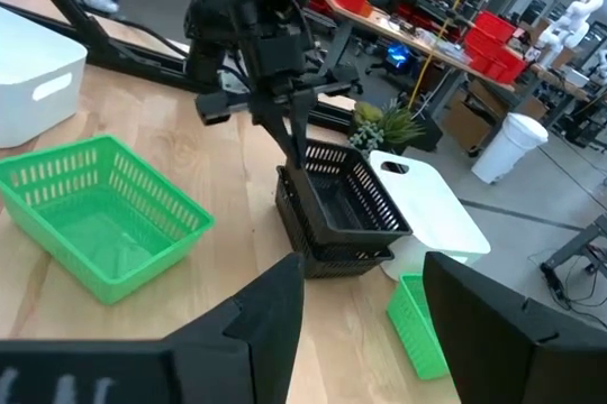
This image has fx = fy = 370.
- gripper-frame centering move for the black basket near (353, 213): right 2.3 cm, down 12.7 cm
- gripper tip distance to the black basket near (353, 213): 37.9 cm
